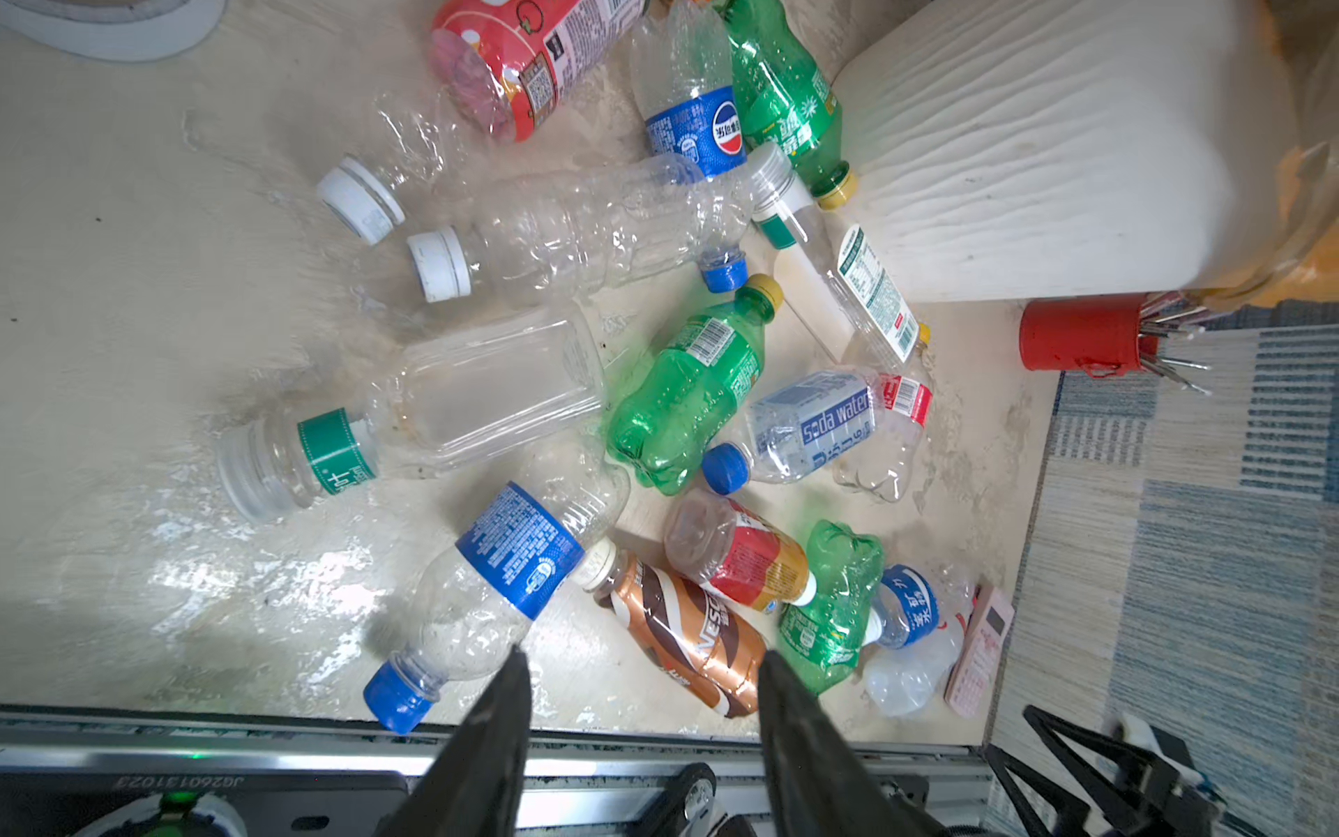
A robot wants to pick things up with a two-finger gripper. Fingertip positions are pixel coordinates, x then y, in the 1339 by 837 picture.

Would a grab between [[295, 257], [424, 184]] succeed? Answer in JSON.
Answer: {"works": true}

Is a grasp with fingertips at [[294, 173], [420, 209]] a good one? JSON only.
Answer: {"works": true}

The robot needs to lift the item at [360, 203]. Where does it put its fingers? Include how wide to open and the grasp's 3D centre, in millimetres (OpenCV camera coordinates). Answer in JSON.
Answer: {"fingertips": [[325, 248], [395, 183]], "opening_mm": 45, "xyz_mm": [-135, -85, 225]}

